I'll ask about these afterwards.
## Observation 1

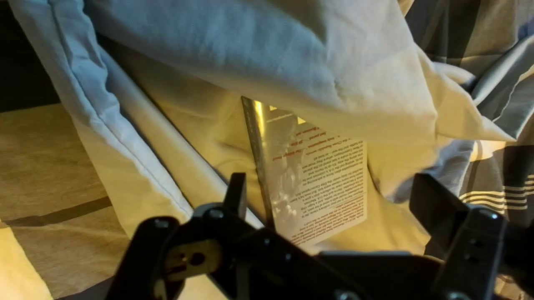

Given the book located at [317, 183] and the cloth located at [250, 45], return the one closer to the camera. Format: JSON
{"estimate": "cloth"}
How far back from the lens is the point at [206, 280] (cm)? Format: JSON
{"estimate_cm": 26.8}
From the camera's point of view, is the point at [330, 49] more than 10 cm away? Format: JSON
{"estimate": true}
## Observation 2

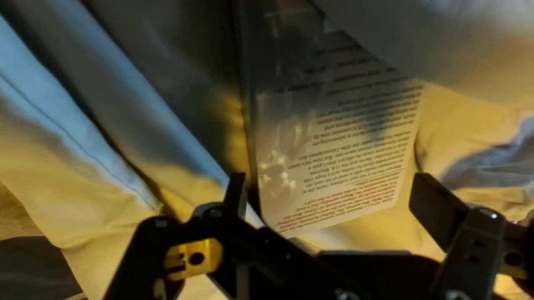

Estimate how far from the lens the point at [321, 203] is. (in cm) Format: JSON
{"estimate_cm": 19.6}
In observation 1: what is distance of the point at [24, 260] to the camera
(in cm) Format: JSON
{"estimate_cm": 21.5}
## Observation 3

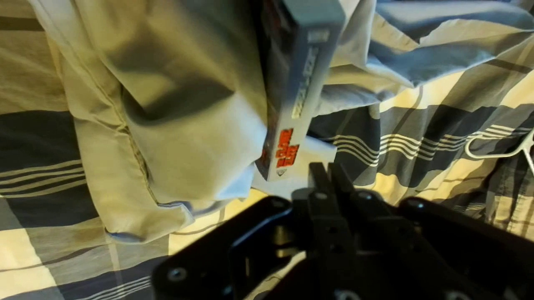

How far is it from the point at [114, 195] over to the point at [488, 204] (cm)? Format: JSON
{"estimate_cm": 88.1}
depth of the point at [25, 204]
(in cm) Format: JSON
{"estimate_cm": 30.2}
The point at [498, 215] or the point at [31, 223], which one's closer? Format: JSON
{"estimate": "point at [31, 223]"}
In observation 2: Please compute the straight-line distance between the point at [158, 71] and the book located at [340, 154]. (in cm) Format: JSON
{"estimate_cm": 10.7}
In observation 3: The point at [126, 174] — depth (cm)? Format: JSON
{"estimate_cm": 29.1}
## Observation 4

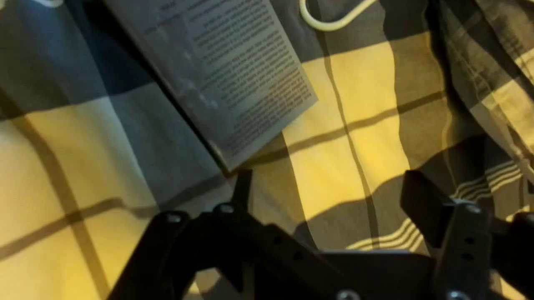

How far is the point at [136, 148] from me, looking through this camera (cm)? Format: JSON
{"estimate_cm": 21.5}
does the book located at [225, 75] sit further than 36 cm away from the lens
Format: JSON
{"estimate": false}
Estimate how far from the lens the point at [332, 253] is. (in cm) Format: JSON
{"estimate_cm": 9.7}
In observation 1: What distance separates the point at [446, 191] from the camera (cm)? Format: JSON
{"estimate_cm": 13.4}
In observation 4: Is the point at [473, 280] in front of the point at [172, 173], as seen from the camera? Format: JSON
{"estimate": true}
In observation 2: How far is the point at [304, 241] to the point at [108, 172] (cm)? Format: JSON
{"estimate_cm": 14.7}
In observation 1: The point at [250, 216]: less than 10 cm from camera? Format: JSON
{"estimate": false}
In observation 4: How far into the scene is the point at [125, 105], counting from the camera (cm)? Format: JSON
{"estimate_cm": 20.7}
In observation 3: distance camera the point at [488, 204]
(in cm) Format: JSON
{"estimate_cm": 79.7}
